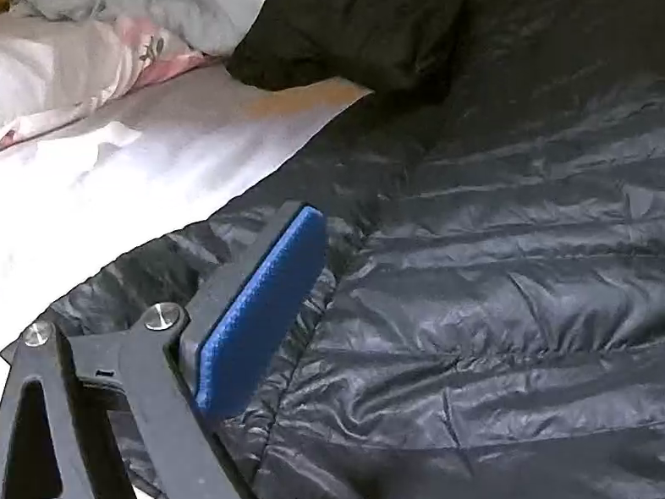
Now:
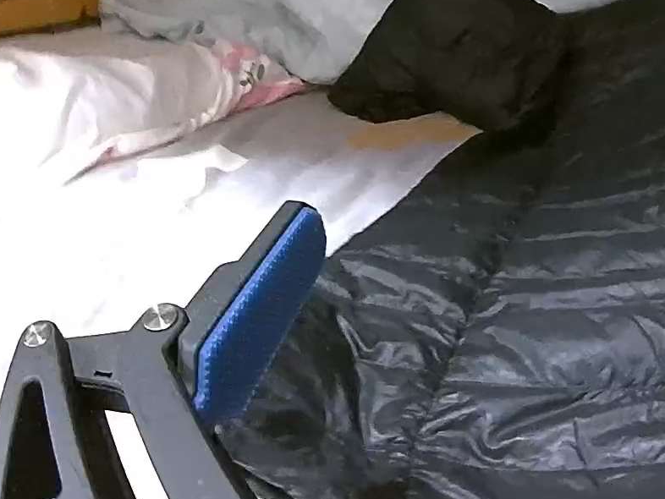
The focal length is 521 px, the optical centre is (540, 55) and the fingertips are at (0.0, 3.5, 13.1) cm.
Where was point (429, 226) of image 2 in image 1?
[308, 187]
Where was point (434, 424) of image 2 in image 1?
[295, 397]
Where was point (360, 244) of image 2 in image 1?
[234, 207]
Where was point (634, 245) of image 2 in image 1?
[518, 199]
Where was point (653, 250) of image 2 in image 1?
[538, 204]
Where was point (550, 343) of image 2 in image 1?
[419, 306]
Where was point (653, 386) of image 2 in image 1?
[534, 351]
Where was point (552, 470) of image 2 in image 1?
[422, 448]
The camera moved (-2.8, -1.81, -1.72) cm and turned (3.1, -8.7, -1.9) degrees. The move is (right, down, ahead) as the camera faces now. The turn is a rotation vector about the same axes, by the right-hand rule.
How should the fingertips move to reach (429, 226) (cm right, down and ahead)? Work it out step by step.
In image 1: (308, 187)
Lens distortion: too large to triangulate
Depth by eye: about 31.8 cm
Right of the camera: about -7.2 cm
Down from the camera: about 11.0 cm
Offset = (right, down, depth) - fingertips = (-7.2, 11.0, 31.8) - (0.0, 3.5, 13.1) = (-7.2, 7.5, 18.7) cm
Would the fingertips close on that exact spot? no
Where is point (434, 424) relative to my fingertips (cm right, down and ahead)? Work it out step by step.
In image 1: (295, 397)
Lens distortion: too large to triangulate
Depth by eye: about 16.4 cm
Right of the camera: about -4.2 cm
Down from the camera: about 14.5 cm
Offset = (right, down, depth) - fingertips = (-4.2, 14.5, 16.4) - (0.0, 3.5, 13.1) = (-4.2, 11.0, 3.3) cm
Would the fingertips close on that exact spot? no
